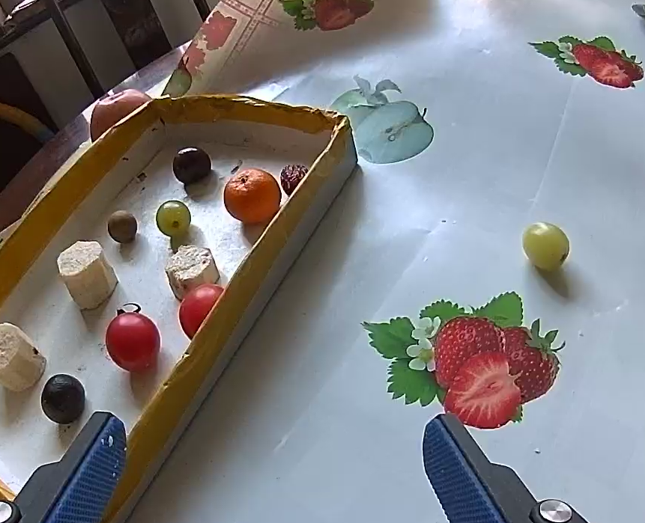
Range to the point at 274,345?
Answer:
approx. 0.232 m
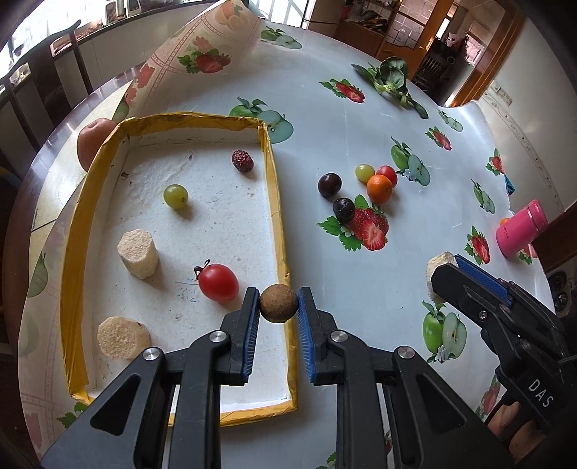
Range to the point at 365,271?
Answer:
approx. 0.221 m
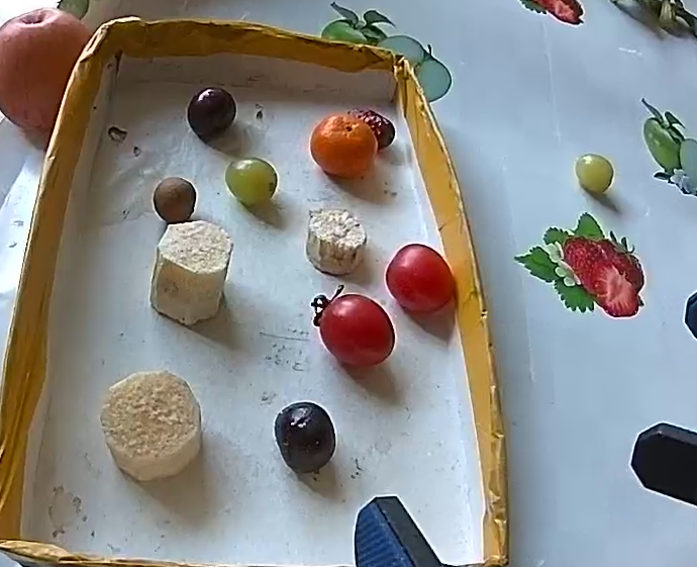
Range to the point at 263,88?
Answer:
approx. 0.374 m
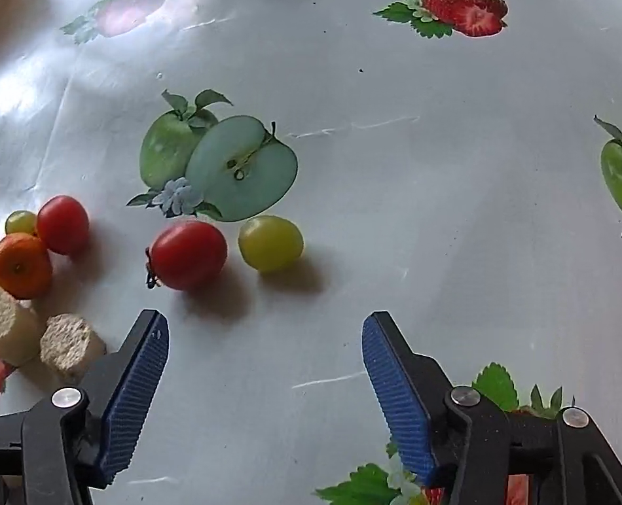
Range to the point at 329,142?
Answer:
approx. 0.198 m
